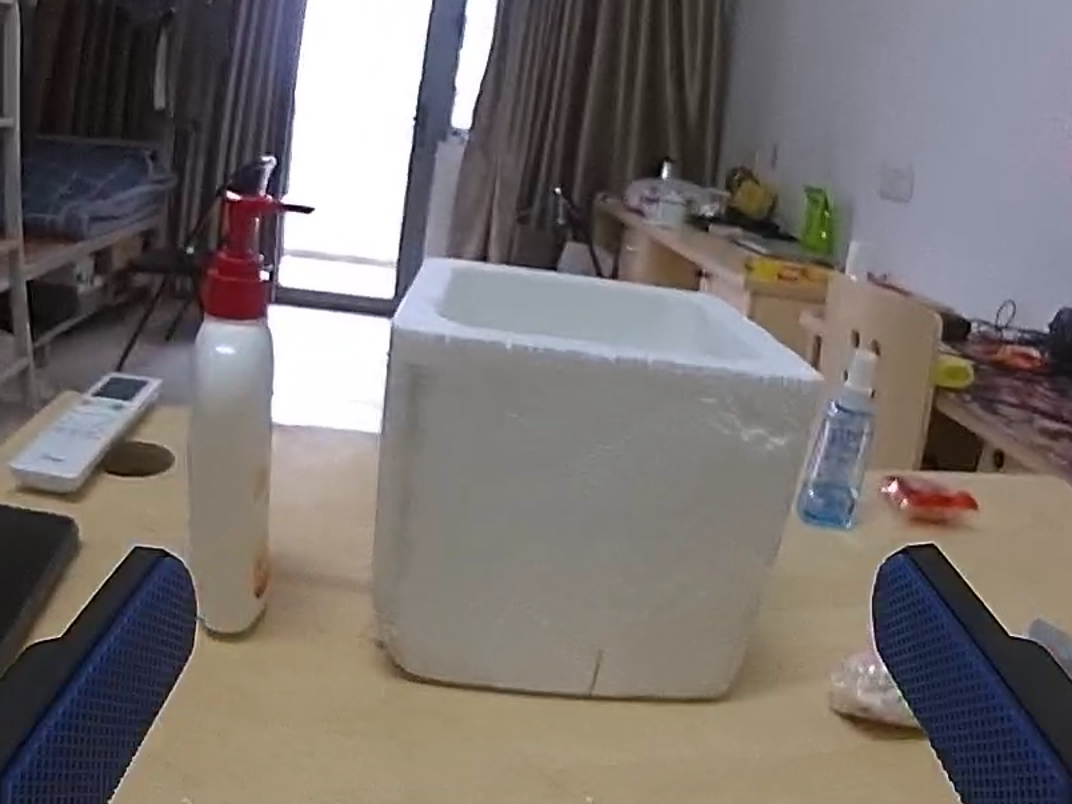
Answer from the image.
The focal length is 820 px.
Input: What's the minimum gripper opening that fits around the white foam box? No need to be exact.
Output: approximately 17 cm
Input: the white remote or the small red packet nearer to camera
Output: the white remote
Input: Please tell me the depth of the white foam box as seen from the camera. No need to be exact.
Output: approximately 32 cm
